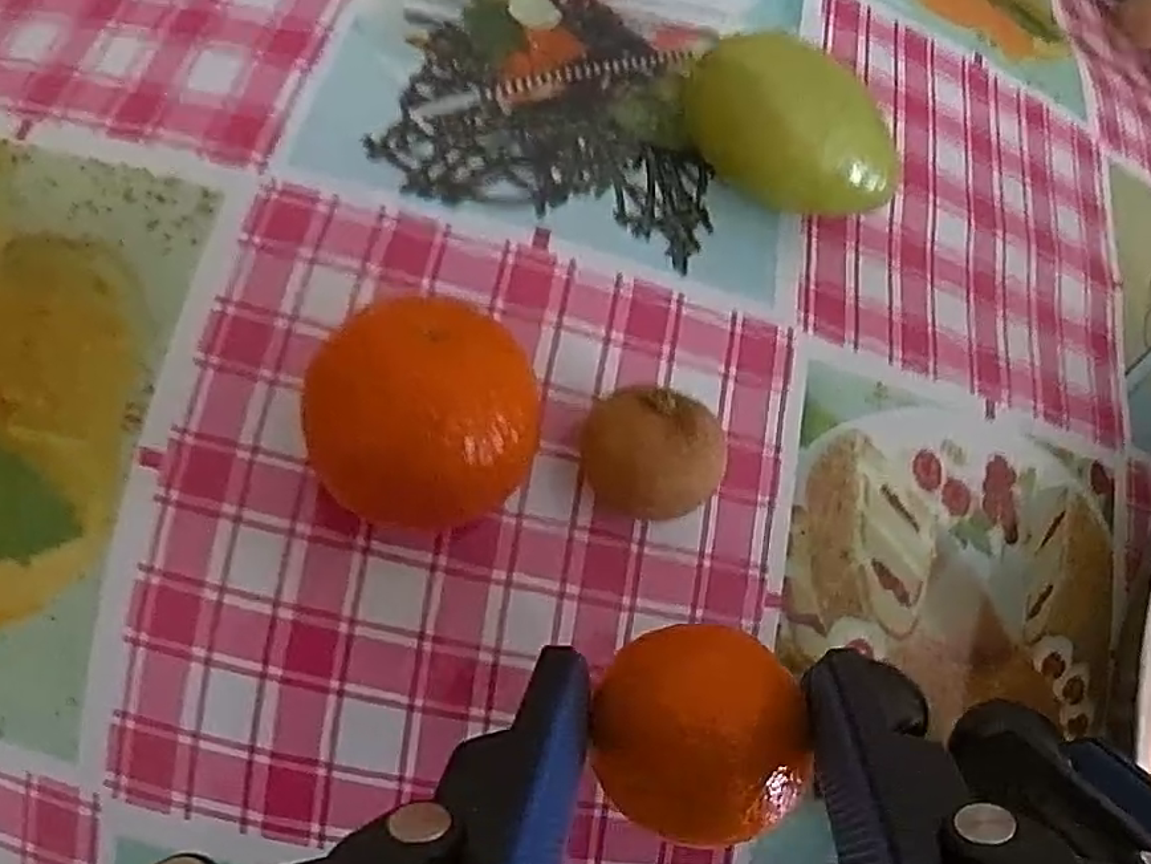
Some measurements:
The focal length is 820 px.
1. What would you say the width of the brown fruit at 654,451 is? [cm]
Around 2.7 cm across.
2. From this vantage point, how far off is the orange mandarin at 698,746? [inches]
I'd estimate 4.4 in.
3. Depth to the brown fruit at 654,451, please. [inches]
Roughly 5.7 in.
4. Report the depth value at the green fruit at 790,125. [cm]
About 16.4 cm from the camera.
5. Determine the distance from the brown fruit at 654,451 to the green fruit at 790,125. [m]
Estimated: 0.078 m.
